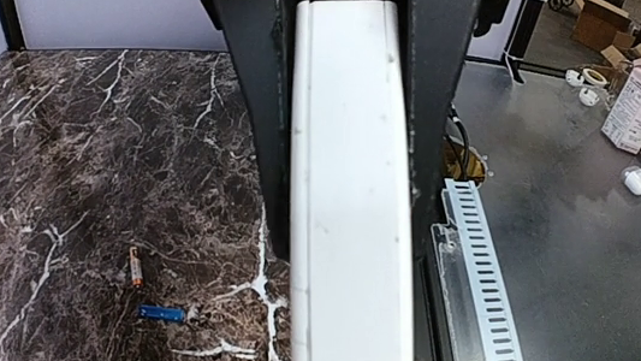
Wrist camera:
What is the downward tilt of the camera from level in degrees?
45°
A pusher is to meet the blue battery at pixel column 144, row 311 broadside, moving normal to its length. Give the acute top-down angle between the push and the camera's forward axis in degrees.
1°
